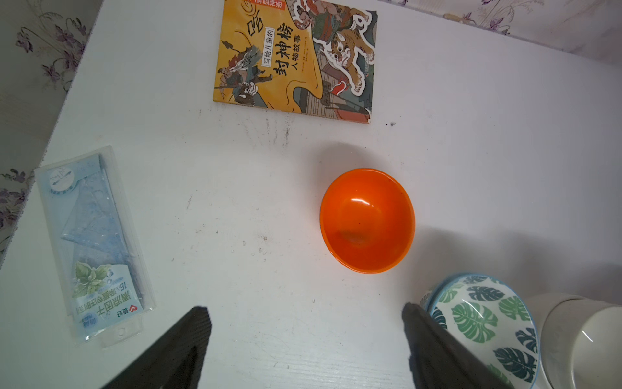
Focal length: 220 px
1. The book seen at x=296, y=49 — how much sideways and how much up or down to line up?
I'd say 1.5 centimeters to the left and 11.8 centimeters up.
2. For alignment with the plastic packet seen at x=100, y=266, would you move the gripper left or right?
My answer: left.
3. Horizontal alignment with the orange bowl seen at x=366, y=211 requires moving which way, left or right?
Confirmed: right.
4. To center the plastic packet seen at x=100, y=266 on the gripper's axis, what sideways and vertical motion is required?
The alignment correction needed for the plastic packet seen at x=100, y=266 in the gripper frame is 24.4 centimeters to the left and 10.2 centimeters down.
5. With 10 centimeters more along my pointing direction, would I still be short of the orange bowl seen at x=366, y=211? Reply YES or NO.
YES.
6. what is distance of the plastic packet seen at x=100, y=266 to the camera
Approximately 25.7 centimeters.
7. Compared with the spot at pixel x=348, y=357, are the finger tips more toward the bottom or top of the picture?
The finger tips are nearer the top of the picture than the spot at pixel x=348, y=357.
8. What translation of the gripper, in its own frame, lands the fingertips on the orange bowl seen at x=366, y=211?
The fingertips will meet the orange bowl seen at x=366, y=211 after a gripper-frame move of 7.9 centimeters to the right, 6.7 centimeters down and 18.9 centimeters forward.
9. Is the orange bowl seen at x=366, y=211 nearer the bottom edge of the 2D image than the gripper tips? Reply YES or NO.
NO.
